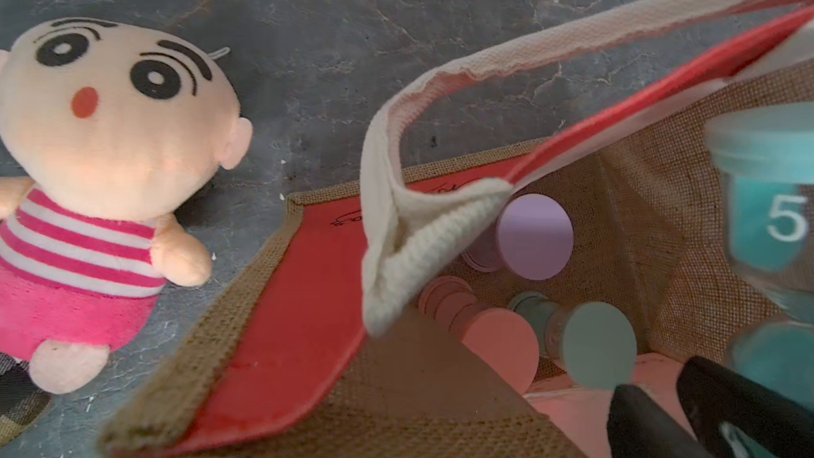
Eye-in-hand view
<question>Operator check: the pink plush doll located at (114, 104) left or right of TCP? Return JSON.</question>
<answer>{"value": "left"}</answer>
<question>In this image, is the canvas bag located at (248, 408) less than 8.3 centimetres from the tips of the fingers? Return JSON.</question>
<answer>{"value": true}</answer>
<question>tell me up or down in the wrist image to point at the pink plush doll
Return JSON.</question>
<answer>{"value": "up"}</answer>
